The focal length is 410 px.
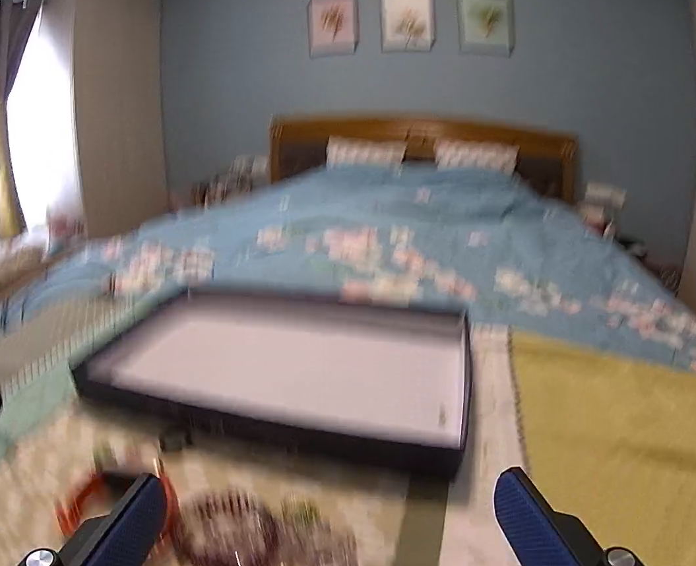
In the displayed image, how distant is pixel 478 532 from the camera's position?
17.3 centimetres

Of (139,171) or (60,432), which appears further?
(139,171)

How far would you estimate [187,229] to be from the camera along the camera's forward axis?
4.236 feet

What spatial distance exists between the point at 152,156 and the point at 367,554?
311.5 centimetres

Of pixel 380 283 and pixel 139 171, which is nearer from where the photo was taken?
pixel 380 283

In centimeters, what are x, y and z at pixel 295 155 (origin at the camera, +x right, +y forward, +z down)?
(-31.5, 243.0, -80.4)

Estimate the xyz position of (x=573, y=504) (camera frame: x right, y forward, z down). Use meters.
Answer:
(0.135, 0.183, 0.121)

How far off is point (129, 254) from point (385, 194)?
1.017 m

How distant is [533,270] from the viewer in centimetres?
93.0

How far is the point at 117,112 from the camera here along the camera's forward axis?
7.476ft

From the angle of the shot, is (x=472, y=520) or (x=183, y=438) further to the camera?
(x=183, y=438)

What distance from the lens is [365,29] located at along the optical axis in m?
2.142

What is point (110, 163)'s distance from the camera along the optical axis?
2.309 meters

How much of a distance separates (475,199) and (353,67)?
47.60 inches

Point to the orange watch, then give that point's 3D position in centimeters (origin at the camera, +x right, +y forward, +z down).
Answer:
[80,500], at (-15.2, 16.7, 11.5)

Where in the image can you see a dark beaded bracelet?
(230, 534)

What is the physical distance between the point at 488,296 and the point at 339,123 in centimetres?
190.5

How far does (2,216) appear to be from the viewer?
1.814m

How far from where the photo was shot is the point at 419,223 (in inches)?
47.20
